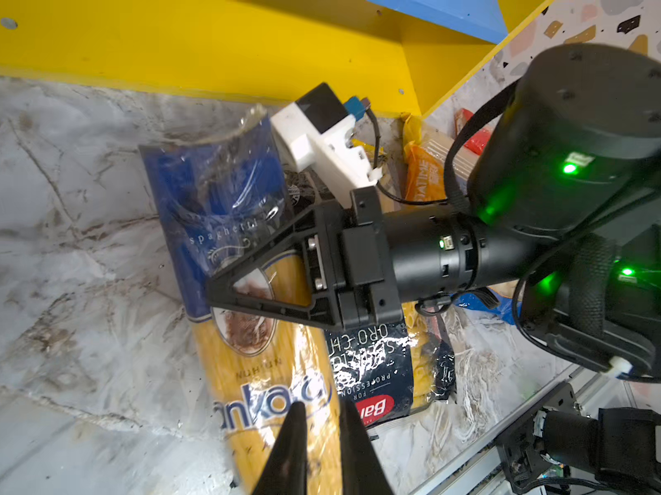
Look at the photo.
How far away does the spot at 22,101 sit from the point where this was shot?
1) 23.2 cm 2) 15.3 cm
1) 23.2 cm
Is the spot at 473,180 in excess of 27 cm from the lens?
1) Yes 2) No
2) No
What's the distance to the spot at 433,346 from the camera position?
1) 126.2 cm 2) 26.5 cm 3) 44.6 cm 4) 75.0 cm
2) 26.5 cm
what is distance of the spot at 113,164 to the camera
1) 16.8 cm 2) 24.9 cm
2) 24.9 cm
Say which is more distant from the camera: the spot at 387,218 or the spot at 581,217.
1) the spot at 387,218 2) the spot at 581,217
1) the spot at 387,218
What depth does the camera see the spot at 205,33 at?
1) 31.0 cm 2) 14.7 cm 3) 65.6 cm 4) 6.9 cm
1) 31.0 cm
